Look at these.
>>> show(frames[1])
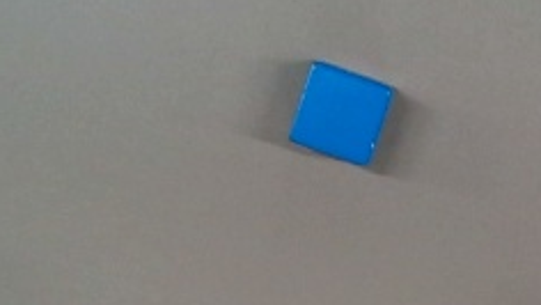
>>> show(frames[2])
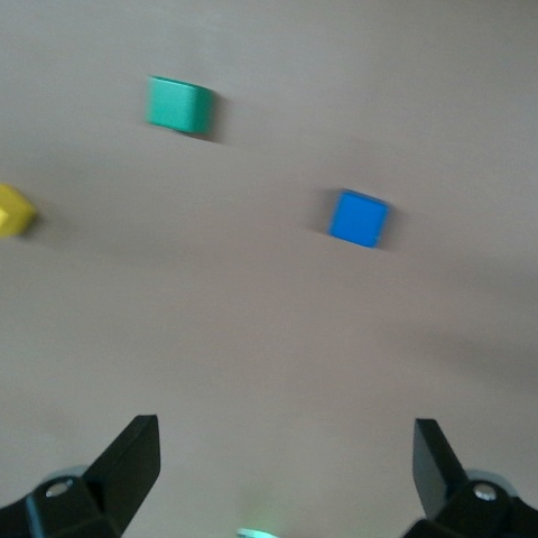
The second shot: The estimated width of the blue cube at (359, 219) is 5.7 centimeters.
